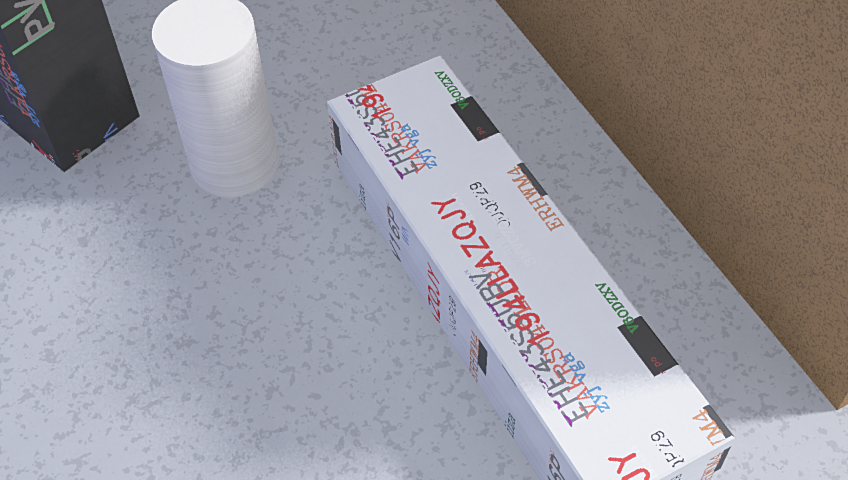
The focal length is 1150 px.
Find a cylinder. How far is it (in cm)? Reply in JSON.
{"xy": [218, 94], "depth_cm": 38.8}
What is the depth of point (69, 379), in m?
0.39
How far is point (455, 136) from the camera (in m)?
0.40
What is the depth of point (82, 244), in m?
0.42
